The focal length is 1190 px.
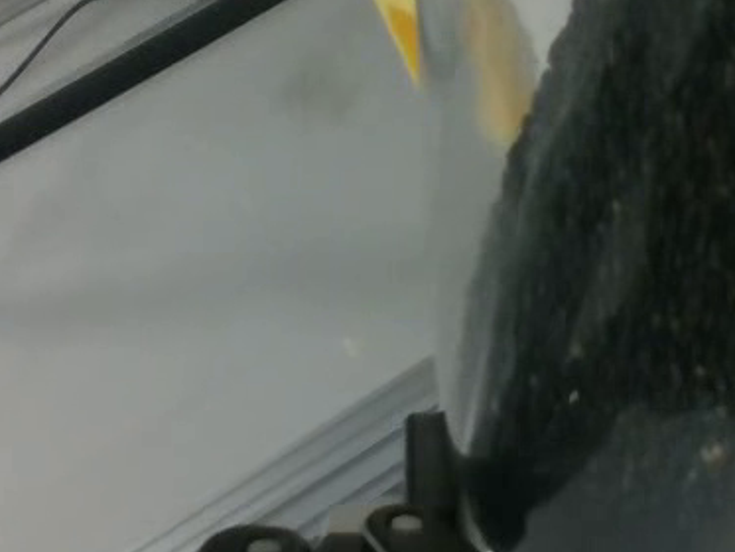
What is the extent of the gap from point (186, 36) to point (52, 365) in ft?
2.518

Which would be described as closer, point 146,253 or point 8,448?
point 8,448

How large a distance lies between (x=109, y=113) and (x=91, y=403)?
81.2 cm

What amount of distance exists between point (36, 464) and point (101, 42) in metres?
1.568

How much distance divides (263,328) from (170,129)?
2.142 ft

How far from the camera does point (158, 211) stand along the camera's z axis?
1.671m

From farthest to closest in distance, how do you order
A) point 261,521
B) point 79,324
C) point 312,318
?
1. point 79,324
2. point 312,318
3. point 261,521

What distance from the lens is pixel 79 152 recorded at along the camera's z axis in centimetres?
195.0

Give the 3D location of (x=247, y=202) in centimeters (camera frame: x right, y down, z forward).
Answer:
(-16.0, -9.9, 159.4)

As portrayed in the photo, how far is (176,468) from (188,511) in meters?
0.166

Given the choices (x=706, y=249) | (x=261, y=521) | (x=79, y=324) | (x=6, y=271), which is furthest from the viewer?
(x=6, y=271)

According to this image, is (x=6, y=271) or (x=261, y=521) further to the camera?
(x=6, y=271)

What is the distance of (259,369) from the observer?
126.9 centimetres

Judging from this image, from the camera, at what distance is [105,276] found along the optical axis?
157.7cm

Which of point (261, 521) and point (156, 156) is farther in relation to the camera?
point (156, 156)

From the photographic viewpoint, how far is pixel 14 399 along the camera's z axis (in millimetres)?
1415

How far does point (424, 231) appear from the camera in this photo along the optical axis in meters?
1.356

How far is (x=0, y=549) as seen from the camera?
1196 mm

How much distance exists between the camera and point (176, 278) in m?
1.500

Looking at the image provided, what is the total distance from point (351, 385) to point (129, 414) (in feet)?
0.877

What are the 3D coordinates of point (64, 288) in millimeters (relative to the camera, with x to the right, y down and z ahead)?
(-399, 16, 1598)

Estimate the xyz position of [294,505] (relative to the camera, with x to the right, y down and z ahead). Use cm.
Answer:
(-6.1, 19.3, 100.8)

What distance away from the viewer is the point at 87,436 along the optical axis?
4.251 feet
